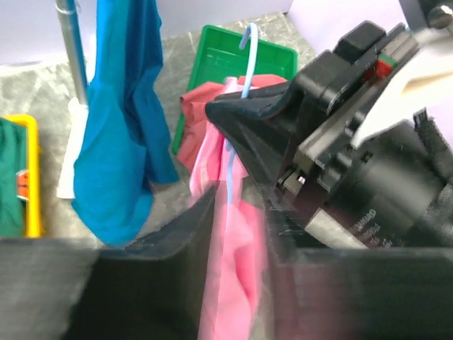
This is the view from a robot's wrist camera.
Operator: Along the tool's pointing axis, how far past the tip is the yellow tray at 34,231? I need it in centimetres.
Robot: 11.1
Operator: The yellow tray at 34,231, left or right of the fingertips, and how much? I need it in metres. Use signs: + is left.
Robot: 0.316
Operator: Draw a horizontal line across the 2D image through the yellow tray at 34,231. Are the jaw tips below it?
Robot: no
